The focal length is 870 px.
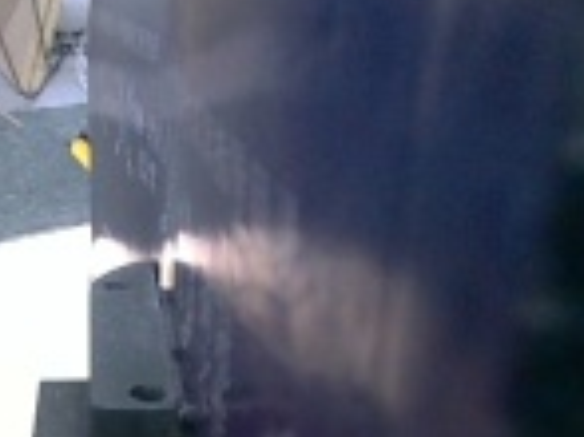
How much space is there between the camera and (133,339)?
0.099 meters

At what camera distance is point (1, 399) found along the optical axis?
0.487 m

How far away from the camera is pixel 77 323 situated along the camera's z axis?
561 mm

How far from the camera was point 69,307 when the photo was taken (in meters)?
0.569

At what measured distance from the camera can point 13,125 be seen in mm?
1784

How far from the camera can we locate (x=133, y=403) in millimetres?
87

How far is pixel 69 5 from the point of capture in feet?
6.935
